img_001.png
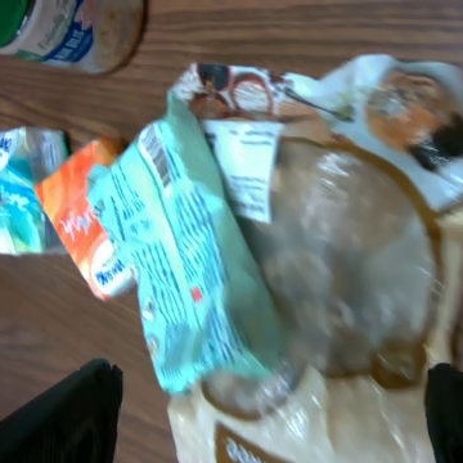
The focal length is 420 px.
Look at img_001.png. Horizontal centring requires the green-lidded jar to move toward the right.
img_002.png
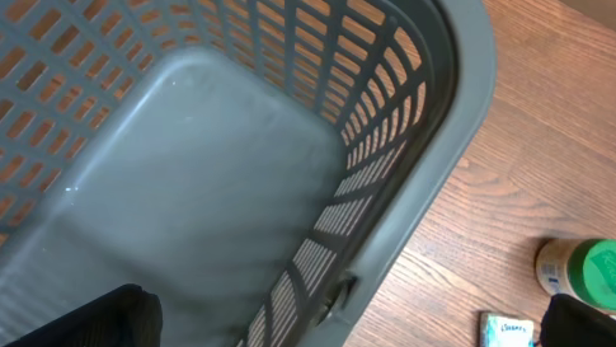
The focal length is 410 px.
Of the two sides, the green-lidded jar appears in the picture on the right.
